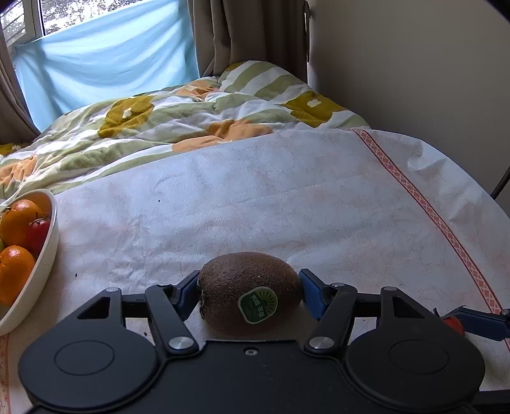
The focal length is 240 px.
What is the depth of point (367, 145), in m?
0.275
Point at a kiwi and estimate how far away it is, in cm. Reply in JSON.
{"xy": [248, 291], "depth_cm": 11.2}
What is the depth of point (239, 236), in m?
0.195
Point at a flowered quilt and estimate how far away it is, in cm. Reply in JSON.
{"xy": [255, 98], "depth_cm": 73.5}
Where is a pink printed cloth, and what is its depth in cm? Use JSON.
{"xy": [370, 210], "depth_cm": 20.9}
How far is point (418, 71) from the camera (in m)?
0.524
